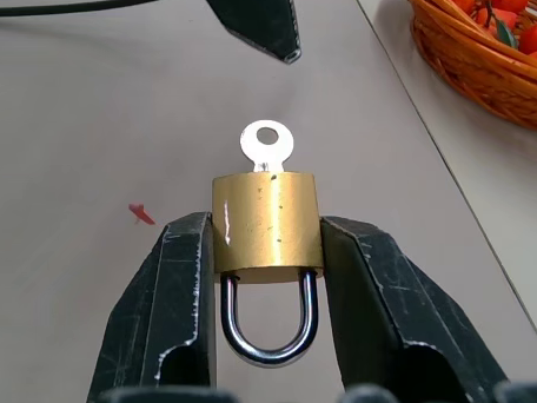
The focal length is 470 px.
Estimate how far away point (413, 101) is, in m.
0.365
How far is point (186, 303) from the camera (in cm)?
6.8
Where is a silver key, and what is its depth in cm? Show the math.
Pixel: (265, 144)
Endpoints: (240, 146), (293, 146)
Size in the image = 293 - 240 = 53 px
Actual size ~ 1.3 cm
Distance from the camera = focal length * actual size / size in the image = 470 * 1.3 / 53 = 11.5 cm
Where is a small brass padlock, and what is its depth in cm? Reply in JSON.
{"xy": [267, 226], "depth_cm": 9.9}
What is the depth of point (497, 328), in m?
0.263
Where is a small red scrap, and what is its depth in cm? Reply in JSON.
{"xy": [141, 212], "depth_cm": 23.6}
